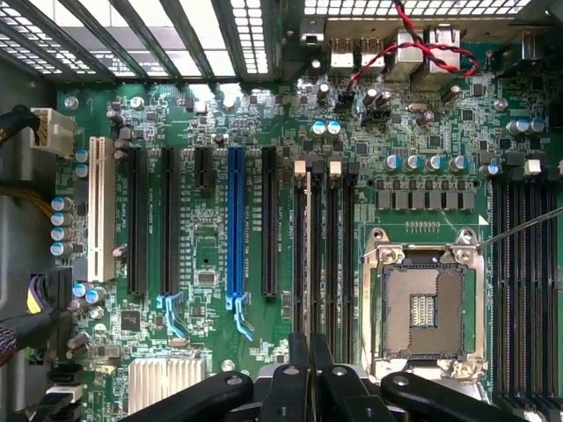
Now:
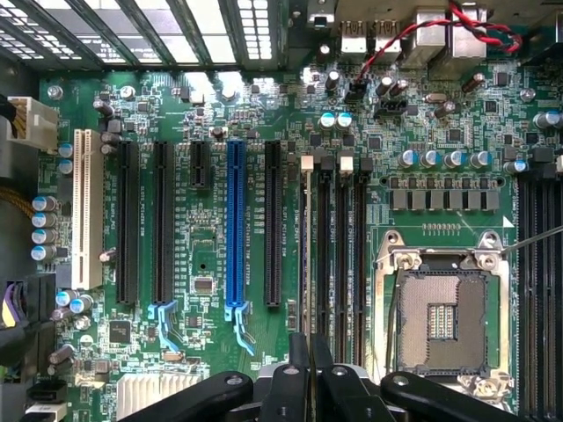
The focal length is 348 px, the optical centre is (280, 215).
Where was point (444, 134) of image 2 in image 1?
[425, 141]
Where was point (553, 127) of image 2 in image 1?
[524, 134]
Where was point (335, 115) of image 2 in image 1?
[326, 123]
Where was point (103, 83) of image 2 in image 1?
[114, 94]
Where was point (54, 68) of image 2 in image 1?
[69, 80]
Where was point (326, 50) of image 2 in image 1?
[317, 64]
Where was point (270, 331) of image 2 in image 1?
[267, 319]
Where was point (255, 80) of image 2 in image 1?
[253, 91]
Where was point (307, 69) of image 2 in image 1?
[300, 82]
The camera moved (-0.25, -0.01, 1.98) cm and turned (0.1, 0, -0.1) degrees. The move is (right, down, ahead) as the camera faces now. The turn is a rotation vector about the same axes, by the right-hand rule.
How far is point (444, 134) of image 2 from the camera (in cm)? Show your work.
In image 1: (425, 141)
Lens distortion: small
Without the rotation = (425, 141) rotated by (-0.1, 0, 0.1) degrees = (425, 142)
Shift in x = 425 − 444 = -19 px
Pixels from centre = 425 − 280 = 145 px
Depth = (focal length × move right − pixels from centre × move ahead) / shift = (348 × (-0.25) − 145 × 1.98) / (-19) = (-87 − 287.1) / (-19) = -374.1 / (-19) = 19.7 cm
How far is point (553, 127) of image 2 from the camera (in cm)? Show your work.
In image 1: (524, 134)
Lens distortion: small
Without the rotation = (524, 134) rotated by (-0.1, 0, 0.1) degrees = (524, 135)
Shift in x = 524 − 553 = -29 px
Pixels from centre = 524 − 280 = 244 px
Depth = (focal length × move right − pixels from centre × move ahead) / shift = (348 × (-0.25) − 244 × 1.98) / (-29) = (-87 − 483.12) / (-29) = -570.12 / (-29) = 19.7 cm
